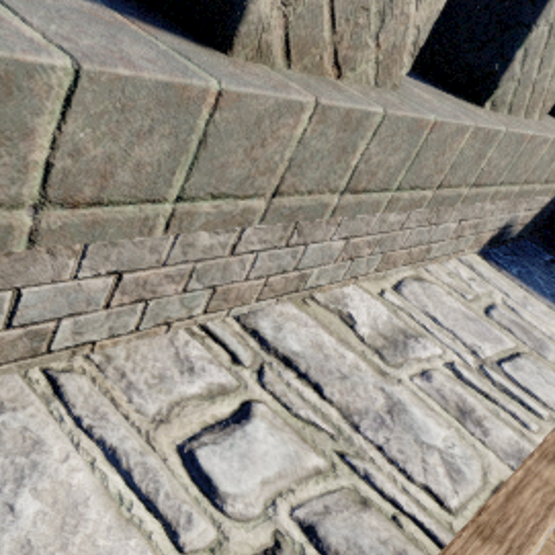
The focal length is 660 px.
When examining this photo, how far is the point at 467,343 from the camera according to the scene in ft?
12.4

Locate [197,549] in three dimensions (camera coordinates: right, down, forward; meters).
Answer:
(-0.23, 0.76, 1.79)

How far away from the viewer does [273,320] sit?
3041 millimetres

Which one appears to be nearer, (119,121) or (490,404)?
(119,121)

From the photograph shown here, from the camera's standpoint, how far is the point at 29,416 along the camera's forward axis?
6.27ft

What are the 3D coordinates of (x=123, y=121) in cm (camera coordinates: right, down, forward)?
(-41, -41, 174)

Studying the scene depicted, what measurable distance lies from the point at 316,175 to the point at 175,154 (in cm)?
85

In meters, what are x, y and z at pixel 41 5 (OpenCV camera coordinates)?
(-0.67, -0.76, 1.82)

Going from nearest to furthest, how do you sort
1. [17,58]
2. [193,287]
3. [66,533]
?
1. [17,58]
2. [66,533]
3. [193,287]

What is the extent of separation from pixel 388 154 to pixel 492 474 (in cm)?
146

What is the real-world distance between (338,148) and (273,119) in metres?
0.52

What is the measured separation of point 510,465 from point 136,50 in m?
2.27

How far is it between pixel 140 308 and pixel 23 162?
34.3 inches

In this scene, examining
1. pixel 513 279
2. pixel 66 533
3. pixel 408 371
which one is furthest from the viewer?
pixel 513 279

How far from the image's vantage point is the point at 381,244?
3.72 metres

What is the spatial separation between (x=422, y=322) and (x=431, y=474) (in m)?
1.31

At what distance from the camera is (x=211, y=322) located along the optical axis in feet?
9.17

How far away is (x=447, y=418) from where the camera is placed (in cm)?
298

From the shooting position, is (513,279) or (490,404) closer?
(490,404)

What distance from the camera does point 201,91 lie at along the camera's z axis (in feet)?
6.20

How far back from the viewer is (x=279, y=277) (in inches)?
119

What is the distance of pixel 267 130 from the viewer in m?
2.24

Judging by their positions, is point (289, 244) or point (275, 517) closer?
point (275, 517)
